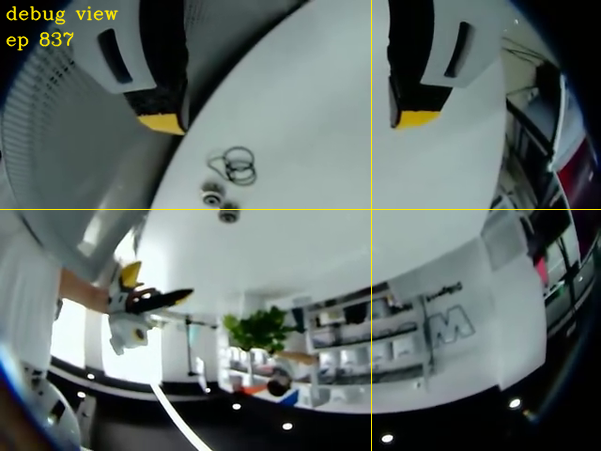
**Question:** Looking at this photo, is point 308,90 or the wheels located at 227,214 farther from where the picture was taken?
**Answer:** the wheels located at 227,214

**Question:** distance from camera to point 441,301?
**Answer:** about 1.83 metres

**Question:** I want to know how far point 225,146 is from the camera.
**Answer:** about 0.24 metres

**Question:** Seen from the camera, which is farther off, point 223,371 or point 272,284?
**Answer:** point 223,371

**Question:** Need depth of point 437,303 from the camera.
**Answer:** about 1.86 metres

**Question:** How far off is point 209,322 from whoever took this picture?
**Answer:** about 1.88 metres

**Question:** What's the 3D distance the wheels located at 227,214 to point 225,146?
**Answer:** about 0.14 metres

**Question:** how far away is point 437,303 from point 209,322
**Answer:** about 2.72 metres

